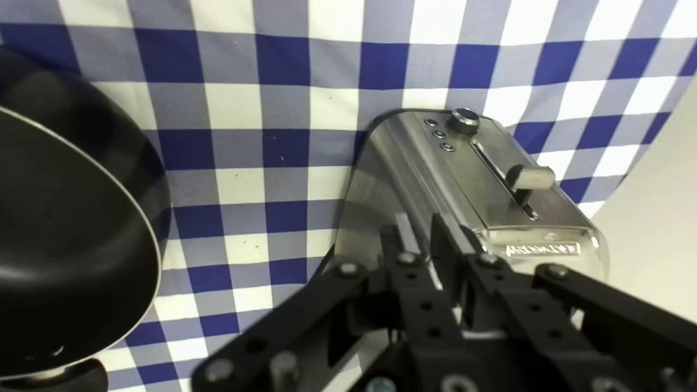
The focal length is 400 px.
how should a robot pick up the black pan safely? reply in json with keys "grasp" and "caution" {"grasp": "hold it by the handle, or pinch the rim if the handle is out of reach", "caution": "make sure it's cool and keep it level while lifting"}
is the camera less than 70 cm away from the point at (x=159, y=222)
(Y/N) Y.
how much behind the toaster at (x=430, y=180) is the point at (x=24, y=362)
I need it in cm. About 5.0 cm further away.
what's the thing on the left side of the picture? a black pan
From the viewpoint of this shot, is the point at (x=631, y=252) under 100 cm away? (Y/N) Y.
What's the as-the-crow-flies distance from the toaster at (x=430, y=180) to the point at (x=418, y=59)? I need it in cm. I'd say 13.2 cm.
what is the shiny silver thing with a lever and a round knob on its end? it's a metal toaster.
